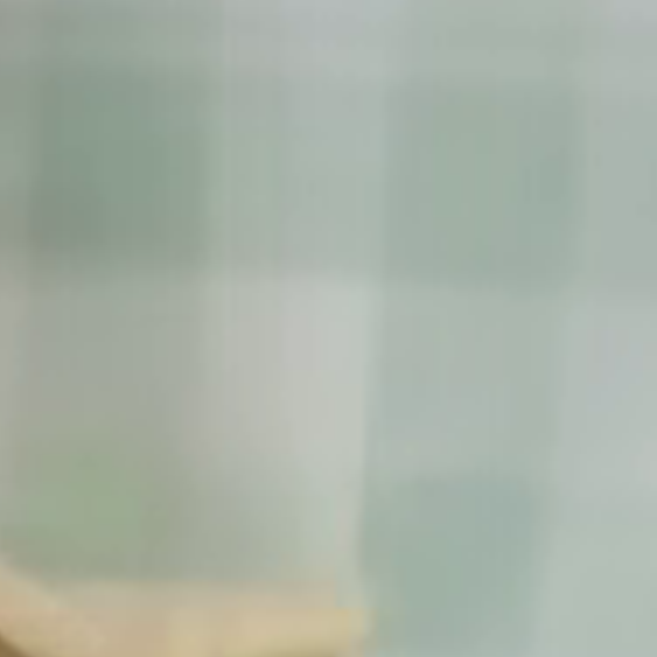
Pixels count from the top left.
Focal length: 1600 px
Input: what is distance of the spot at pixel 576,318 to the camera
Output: about 0.382m
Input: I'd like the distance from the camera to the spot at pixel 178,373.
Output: about 0.382m
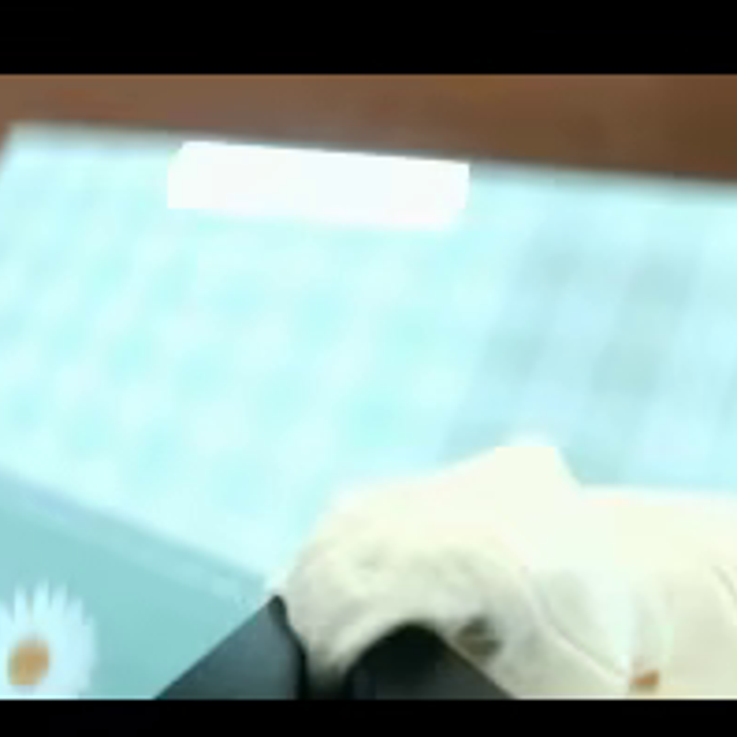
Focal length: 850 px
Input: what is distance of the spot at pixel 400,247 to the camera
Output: about 0.690m
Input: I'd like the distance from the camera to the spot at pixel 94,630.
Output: about 0.588m
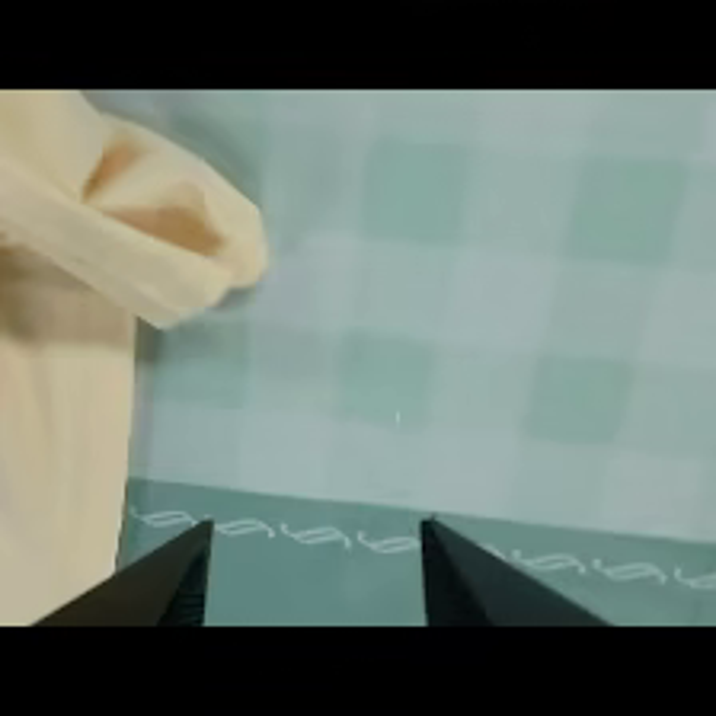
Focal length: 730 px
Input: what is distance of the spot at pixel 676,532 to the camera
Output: about 0.345m
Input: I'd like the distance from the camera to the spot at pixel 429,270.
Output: about 0.313m
